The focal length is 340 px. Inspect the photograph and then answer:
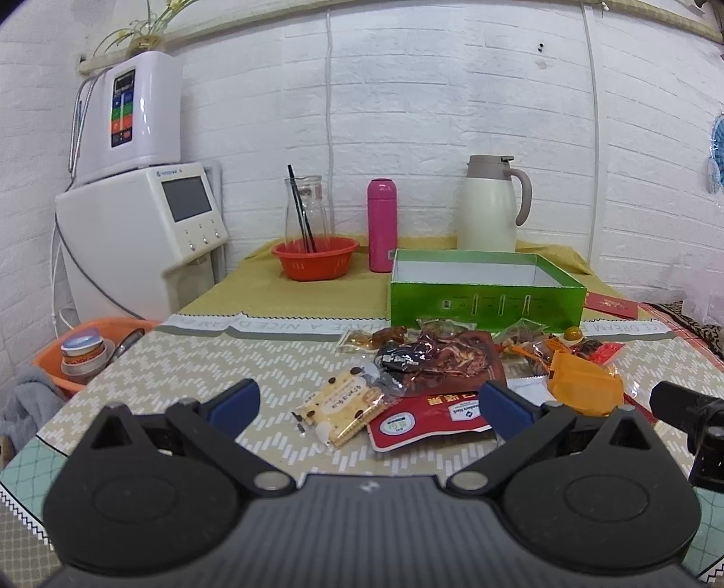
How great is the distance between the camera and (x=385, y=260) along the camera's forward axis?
0.722 meters

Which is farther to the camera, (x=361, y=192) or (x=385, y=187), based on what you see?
(x=361, y=192)

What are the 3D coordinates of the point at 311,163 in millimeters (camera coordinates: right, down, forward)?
(-147, -324, 749)

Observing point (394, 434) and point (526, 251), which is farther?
point (526, 251)

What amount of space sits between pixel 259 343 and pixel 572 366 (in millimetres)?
372

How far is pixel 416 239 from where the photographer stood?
0.788 meters

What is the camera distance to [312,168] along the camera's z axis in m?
0.753

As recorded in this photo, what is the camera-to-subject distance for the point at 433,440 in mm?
263

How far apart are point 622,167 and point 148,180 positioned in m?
1.131

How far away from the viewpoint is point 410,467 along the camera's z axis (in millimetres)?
237

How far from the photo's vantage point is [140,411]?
10.88 inches

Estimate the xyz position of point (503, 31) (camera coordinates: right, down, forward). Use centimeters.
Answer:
(31.8, -65.5, 58.0)

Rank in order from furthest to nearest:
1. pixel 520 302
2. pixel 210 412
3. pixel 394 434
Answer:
pixel 520 302
pixel 394 434
pixel 210 412

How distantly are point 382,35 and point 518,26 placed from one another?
34.5cm

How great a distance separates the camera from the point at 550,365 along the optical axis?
0.307 metres

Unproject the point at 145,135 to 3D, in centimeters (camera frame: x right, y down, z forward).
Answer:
(-49.1, -35.5, 54.0)

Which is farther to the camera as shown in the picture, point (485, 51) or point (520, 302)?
point (485, 51)

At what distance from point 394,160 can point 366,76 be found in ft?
0.728

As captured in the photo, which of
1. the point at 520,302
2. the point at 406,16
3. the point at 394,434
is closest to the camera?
the point at 394,434

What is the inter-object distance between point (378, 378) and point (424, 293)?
16.9 centimetres

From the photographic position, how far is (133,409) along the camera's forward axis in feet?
0.910

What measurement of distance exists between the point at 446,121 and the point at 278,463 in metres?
0.745

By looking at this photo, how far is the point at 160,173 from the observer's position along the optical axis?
1.875 feet
